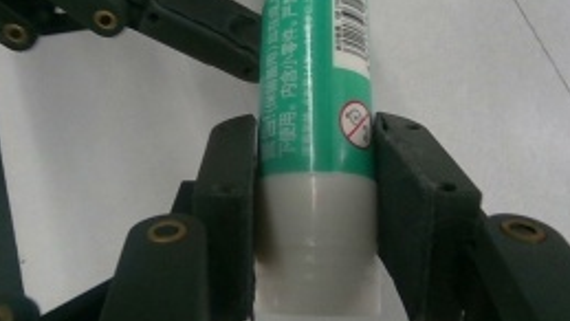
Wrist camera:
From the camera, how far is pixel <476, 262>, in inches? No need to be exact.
Pixel <476, 262> sits about 3 in away.

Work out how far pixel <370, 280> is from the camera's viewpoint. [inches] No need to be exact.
It's about 3 in away.

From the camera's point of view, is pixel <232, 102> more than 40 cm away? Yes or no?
No

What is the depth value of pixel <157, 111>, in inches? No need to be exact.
About 7 in from the camera.

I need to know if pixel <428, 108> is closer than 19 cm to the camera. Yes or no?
Yes

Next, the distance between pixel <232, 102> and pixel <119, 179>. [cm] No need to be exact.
5 cm or so.

